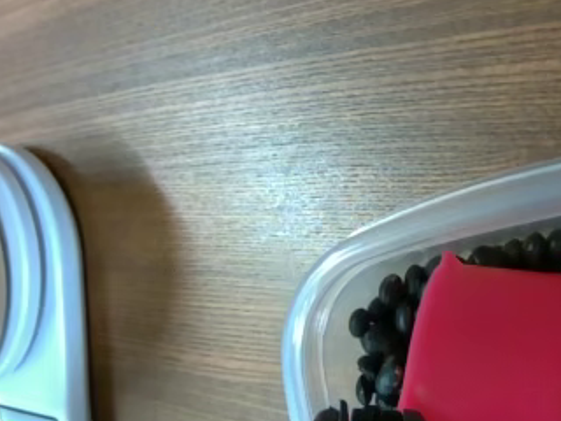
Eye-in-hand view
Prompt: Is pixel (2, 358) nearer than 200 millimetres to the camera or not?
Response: no

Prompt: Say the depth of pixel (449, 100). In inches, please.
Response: 8.4 inches from the camera.

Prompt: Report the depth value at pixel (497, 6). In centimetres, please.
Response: It's 20.0 centimetres away.

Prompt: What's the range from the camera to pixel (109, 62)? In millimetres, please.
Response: It's about 340 millimetres away.

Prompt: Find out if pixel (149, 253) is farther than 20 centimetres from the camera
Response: yes

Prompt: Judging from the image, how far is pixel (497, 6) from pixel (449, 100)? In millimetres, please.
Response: Looks like 38 millimetres.

